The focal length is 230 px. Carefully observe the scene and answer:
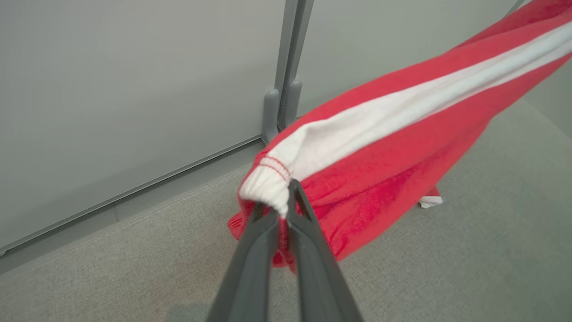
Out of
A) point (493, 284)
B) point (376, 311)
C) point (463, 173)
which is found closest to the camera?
point (376, 311)

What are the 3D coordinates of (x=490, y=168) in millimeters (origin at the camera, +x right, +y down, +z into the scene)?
(369, 13, 407)

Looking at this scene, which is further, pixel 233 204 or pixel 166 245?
pixel 233 204

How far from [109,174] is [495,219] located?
2.135ft

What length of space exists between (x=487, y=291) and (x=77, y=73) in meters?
0.589

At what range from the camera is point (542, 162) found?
1.495 feet

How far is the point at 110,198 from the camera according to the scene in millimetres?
420

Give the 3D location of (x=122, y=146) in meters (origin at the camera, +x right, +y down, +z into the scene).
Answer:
(-0.275, -0.024, 0.391)

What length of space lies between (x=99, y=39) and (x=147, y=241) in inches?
9.23

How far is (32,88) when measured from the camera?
27.4 centimetres

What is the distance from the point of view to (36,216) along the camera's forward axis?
39.7cm

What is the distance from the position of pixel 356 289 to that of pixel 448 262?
13.7 centimetres

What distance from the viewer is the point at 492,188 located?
380 millimetres

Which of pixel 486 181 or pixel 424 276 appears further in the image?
pixel 486 181

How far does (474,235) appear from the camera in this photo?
12.61 inches

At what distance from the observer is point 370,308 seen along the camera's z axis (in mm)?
242

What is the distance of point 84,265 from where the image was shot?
0.234 m

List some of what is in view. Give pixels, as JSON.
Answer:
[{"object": "grey metal upright post", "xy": [290, 58]}]
